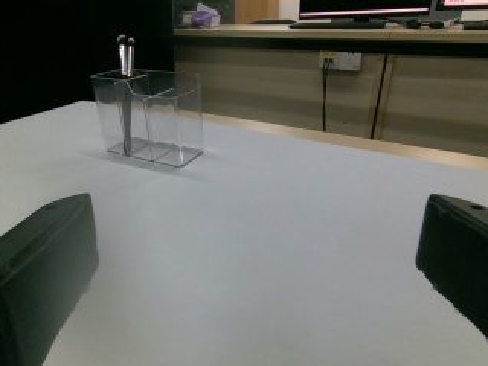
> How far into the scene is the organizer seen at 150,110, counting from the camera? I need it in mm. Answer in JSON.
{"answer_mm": 379}
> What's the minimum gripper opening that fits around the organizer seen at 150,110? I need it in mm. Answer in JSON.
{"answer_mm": 133}
